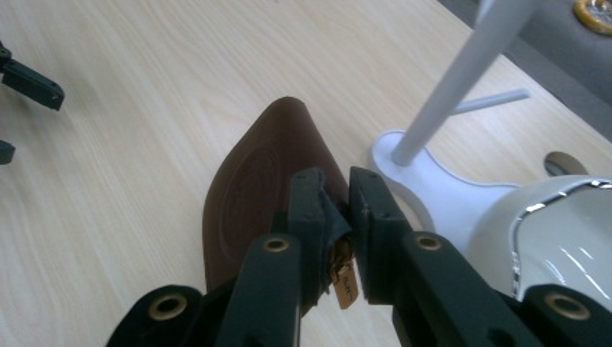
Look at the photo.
At which pixel can you see a brown leather pouch, and how far away, in cm?
x=257, y=188, 14.2 cm

